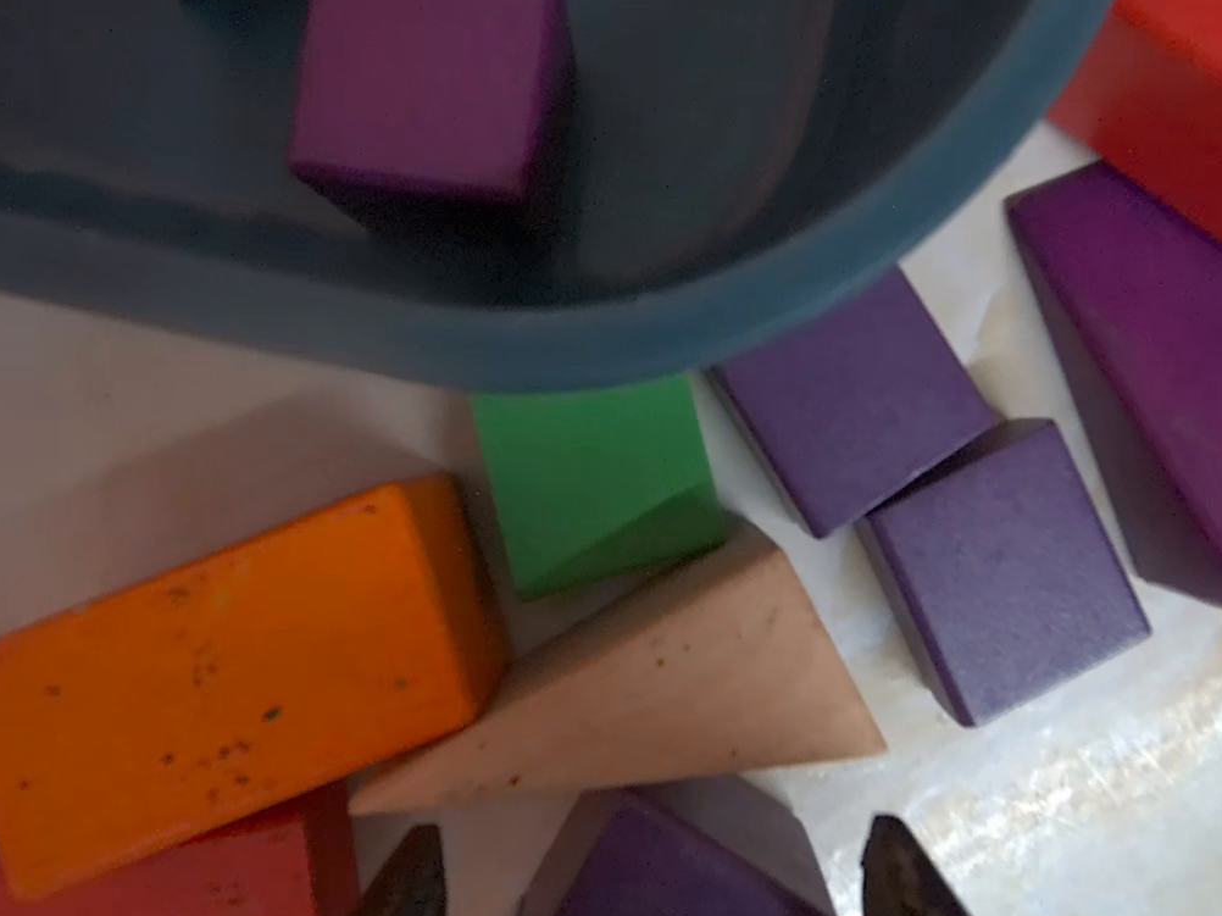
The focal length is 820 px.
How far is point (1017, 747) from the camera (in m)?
0.12
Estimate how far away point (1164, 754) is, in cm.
12.4
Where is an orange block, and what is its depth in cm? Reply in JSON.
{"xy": [312, 650], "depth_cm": 9.7}
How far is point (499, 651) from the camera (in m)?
0.12
